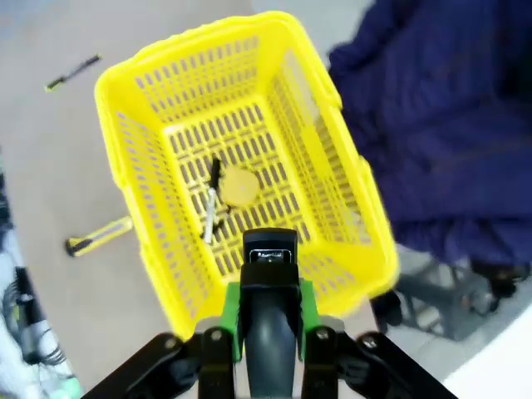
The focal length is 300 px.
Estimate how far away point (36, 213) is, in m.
0.45
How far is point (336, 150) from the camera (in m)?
0.35
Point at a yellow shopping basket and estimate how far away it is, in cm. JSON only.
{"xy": [237, 89], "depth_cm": 45.1}
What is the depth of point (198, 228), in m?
0.48
